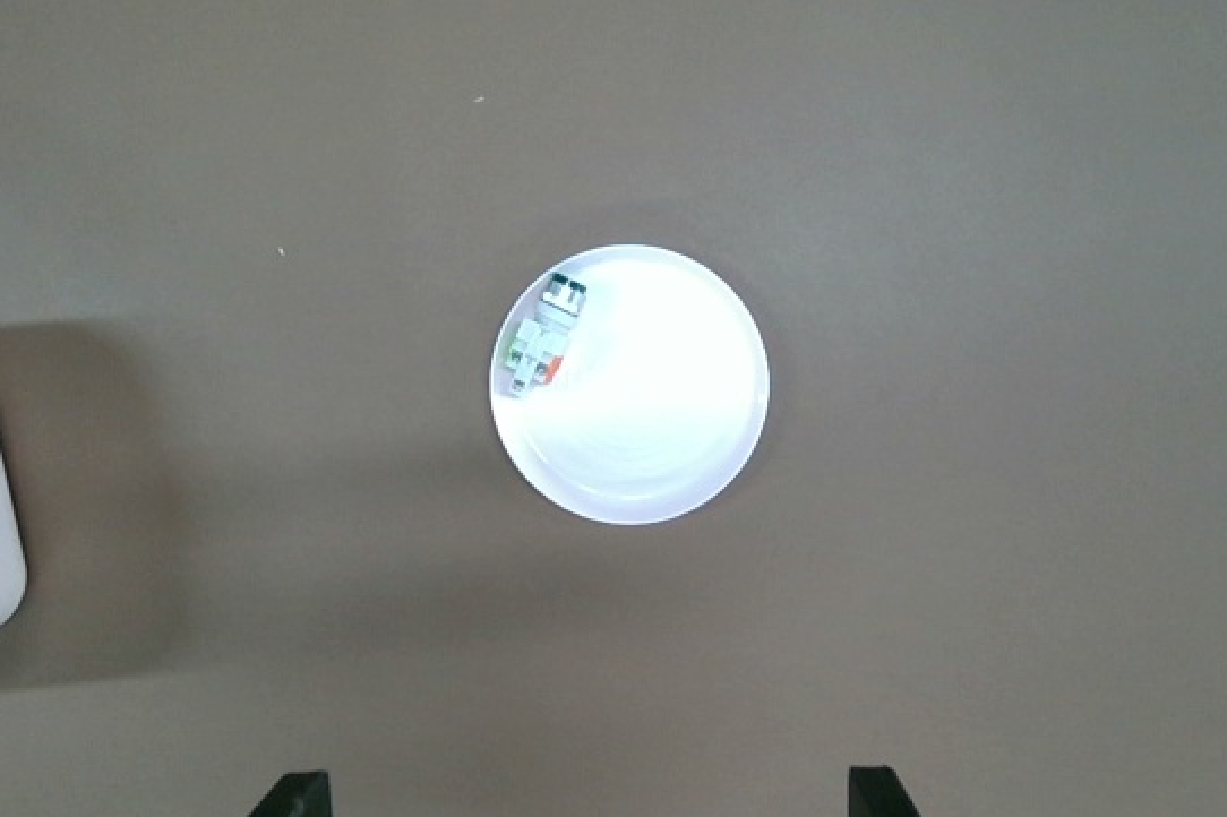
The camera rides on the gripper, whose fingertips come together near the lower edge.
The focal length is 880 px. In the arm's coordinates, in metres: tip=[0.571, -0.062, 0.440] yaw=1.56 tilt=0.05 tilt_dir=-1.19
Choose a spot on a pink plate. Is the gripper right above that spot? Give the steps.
Pink plate: pixel (666, 440)
Going straight down, the gripper lands at: (655, 468)
Gap right in the image ≈ 0.008 m
Gap up in the image ≈ 0.020 m
Image right, in the arm's axes = (cos(yaw), sin(yaw)) = (cos(1.56), sin(1.56)) = (0.011, 1.000)
Image up, in the arm's axes = (-sin(yaw), cos(yaw)) = (-1.000, 0.011)
Move = gap right · image right + gap up · image up = 0.008 · (0.011, 1.000) + 0.020 · (-1.000, 0.011) = (-0.020, 0.008) m
Goal = tip + move = (0.571, -0.062) + (-0.020, 0.008) = (0.551, -0.054) m
Distance to move = √((-0.020)² + 0.008²) = 0.022 m
Lined up (within 0.02 m)? 0.022 ≥ 0.02, so no
